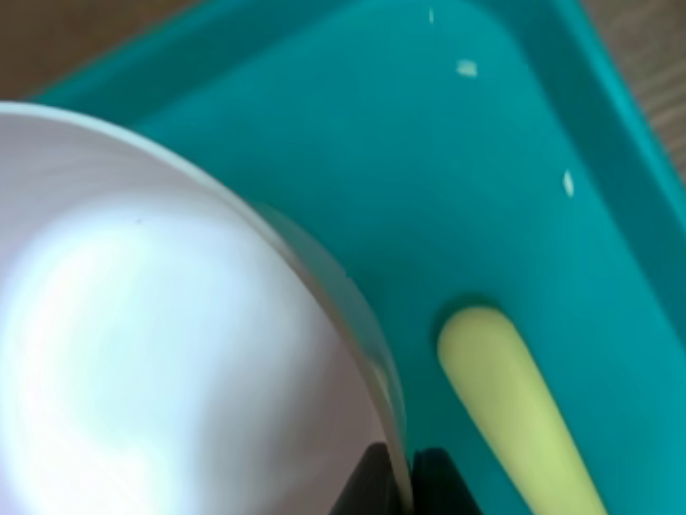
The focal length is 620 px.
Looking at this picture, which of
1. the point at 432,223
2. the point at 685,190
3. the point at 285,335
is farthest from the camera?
the point at 432,223

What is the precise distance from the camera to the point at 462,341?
0.158m

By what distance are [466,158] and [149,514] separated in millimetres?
115

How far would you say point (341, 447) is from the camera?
119mm

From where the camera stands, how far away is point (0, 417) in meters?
0.129

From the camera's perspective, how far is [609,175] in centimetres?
15.6

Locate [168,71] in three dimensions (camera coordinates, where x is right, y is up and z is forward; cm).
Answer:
(-4.9, 5.3, 18.1)

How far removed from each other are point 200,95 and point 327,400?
0.353 feet

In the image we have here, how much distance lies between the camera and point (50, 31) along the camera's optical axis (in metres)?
0.200

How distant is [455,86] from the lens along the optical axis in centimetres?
17.0

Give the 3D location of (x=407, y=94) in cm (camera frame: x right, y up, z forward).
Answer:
(1.8, 4.6, 17.3)

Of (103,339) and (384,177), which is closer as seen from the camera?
(103,339)

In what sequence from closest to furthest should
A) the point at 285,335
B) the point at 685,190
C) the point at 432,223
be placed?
1. the point at 285,335
2. the point at 685,190
3. the point at 432,223

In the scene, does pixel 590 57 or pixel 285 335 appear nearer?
pixel 285 335

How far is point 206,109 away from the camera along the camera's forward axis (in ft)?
0.609

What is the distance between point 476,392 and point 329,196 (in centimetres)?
6.7

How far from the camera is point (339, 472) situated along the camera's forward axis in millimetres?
119

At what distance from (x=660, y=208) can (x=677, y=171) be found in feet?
0.066

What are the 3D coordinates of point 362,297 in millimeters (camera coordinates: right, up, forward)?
(5, -11, 166)

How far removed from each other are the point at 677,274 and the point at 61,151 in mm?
139

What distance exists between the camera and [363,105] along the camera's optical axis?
17.5 cm

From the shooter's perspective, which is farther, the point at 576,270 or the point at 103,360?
the point at 576,270

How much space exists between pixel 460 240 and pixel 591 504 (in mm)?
76
